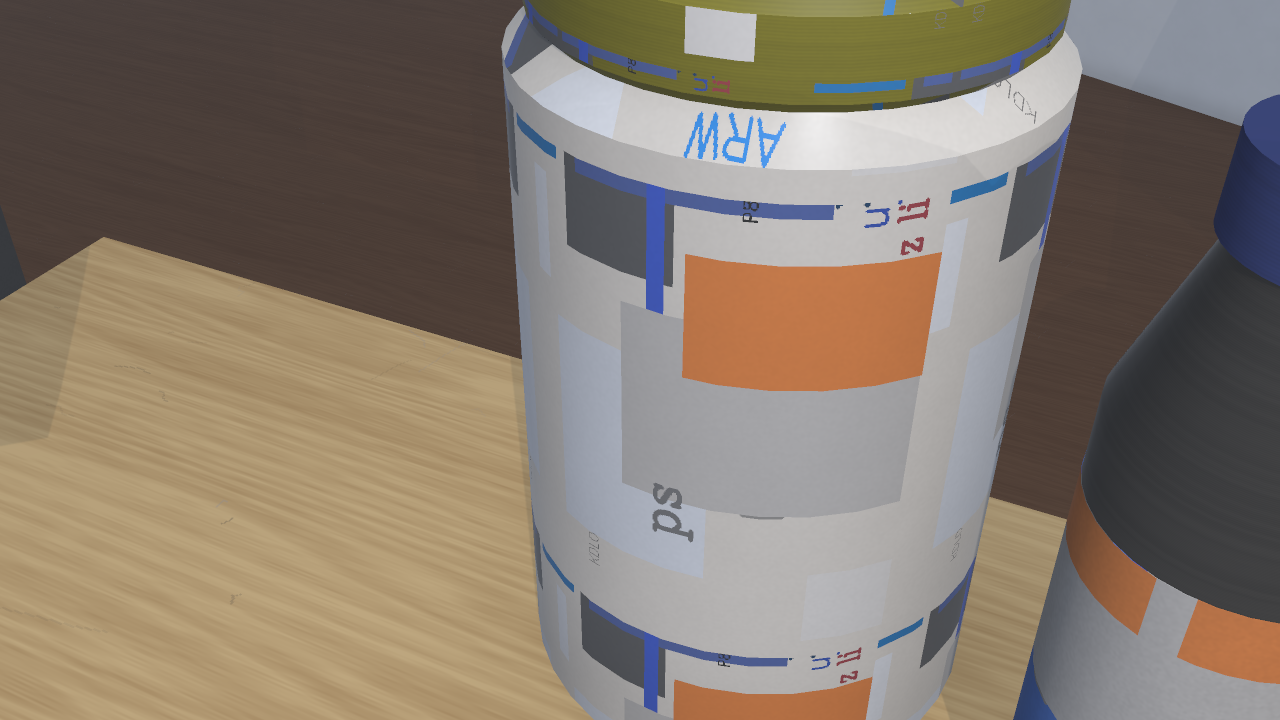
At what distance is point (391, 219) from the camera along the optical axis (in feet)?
6.868

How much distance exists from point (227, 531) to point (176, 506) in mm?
16

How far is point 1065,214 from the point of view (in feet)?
6.921

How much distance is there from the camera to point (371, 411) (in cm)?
32.0

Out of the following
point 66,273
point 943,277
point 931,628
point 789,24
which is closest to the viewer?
point 789,24

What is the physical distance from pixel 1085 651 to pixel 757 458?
0.176 feet

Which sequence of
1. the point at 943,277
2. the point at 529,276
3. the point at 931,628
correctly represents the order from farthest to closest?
the point at 931,628, the point at 529,276, the point at 943,277

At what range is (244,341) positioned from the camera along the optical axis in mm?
345

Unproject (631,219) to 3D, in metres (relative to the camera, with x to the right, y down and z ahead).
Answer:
(-0.001, -0.018, 0.167)

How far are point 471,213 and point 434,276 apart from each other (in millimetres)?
200

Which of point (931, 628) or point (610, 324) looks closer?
point (610, 324)

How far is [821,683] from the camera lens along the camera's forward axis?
21.2cm

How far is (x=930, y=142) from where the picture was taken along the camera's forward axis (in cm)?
15.7

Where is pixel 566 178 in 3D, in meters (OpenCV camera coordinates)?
(-0.010, -0.025, 0.172)

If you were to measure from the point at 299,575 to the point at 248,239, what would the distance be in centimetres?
186.7

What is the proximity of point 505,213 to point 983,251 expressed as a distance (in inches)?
77.62

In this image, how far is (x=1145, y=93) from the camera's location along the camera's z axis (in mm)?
2496

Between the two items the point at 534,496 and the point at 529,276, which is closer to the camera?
the point at 529,276

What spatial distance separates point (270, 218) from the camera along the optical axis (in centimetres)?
209.6

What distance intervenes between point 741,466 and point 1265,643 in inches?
2.80

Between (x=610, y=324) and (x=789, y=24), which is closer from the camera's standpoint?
(x=789, y=24)

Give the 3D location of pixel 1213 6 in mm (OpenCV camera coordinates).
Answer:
(1052, -648, 2330)

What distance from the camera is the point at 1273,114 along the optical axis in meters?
0.149
